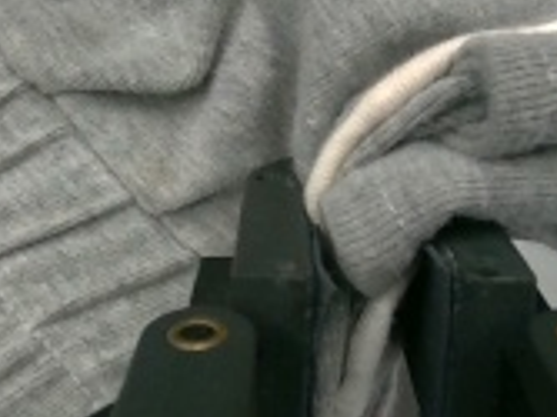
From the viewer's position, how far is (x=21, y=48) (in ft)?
0.40

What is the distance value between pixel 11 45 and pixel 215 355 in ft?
0.27

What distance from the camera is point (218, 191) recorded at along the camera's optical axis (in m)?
0.11

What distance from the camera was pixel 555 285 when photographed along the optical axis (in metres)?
0.22

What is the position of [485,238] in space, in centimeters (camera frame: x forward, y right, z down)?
(7.6, 2.2, 0.3)

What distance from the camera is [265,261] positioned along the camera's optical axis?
2.93 inches

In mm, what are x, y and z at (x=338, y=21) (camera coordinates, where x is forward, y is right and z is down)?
(90, 8, -23)

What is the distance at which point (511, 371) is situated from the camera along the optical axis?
71 millimetres

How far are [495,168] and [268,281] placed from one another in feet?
0.09

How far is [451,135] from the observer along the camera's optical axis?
0.08 metres

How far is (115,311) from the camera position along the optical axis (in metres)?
0.10

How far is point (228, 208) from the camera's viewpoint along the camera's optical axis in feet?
0.36

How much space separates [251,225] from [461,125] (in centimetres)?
2.5

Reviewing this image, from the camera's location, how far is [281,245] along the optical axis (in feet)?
0.25

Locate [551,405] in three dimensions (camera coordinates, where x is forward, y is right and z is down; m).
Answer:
(0.061, 0.023, 0.017)

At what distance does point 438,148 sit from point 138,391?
0.04 metres
